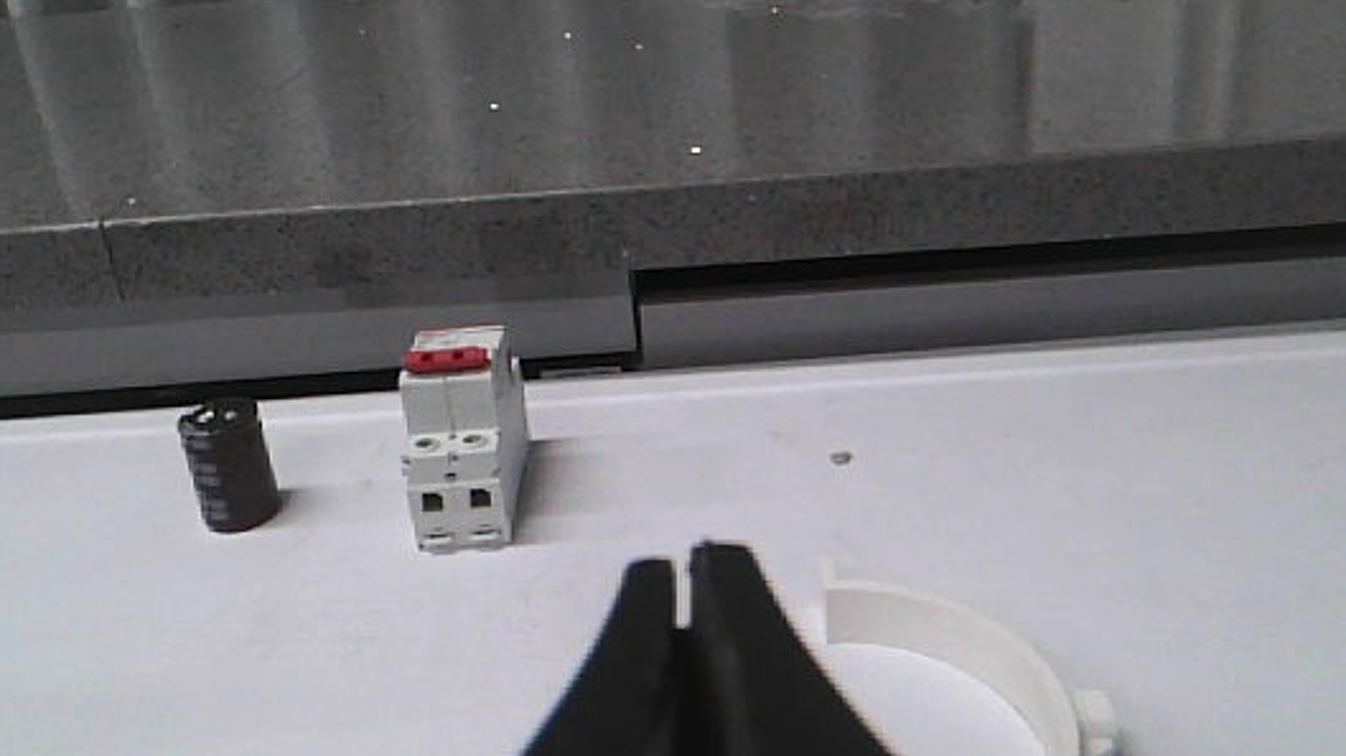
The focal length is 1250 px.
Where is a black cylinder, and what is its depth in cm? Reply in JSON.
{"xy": [222, 439], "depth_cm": 48.1}
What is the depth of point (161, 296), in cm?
56.4
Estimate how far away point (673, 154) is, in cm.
58.8
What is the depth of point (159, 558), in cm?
48.6
